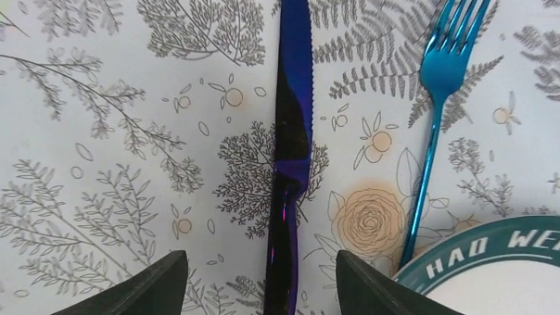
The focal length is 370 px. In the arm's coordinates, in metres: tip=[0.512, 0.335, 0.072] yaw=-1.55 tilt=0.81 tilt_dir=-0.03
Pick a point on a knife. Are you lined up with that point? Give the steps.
Knife: pixel (295, 57)
Spot straight below the gripper: (257, 242)
Offset right in the picture ≈ 0.019 m
Offset up in the picture ≈ 0.096 m
Picture right, in the arm's axes = (cos(yaw), sin(yaw)) = (cos(-1.55), sin(-1.55)) = (0.021, -1.000)
Picture up, in the arm's axes = (-sin(yaw), cos(yaw)) = (1.000, 0.021)
Move = offset right * picture right + offset up * picture up = 0.019 * (0.021, -1.000) + 0.096 * (1.000, 0.021) = (0.096, -0.017) m
Goal = tip + move = (0.512, 0.335) + (0.096, -0.017) = (0.608, 0.318) m
Distance to move = sqrt(0.096^2 + (-0.017)^2) = 0.097 m
Lined up (within 0.02 m)? 0.097 >= 0.02, so no
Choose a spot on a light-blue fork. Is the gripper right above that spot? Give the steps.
Light-blue fork: pixel (451, 42)
Spot straight below the gripper: (257, 242)
Offset right in the picture ≈ 0.100 m
Offset up in the picture ≈ 0.104 m
Picture right, in the arm's axes = (cos(yaw), sin(yaw)) = (cos(-1.55), sin(-1.55)) = (0.021, -1.000)
Picture up, in the arm's axes = (-sin(yaw), cos(yaw)) = (1.000, 0.021)
Move = offset right * picture right + offset up * picture up = 0.100 * (0.021, -1.000) + 0.104 * (1.000, 0.021) = (0.106, -0.098) m
Goal = tip + move = (0.512, 0.335) + (0.106, -0.098) = (0.618, 0.237) m
Distance to move = sqrt(0.106^2 + (-0.098)^2) = 0.144 m
Lined up (within 0.02 m)? 0.144 >= 0.02, so no
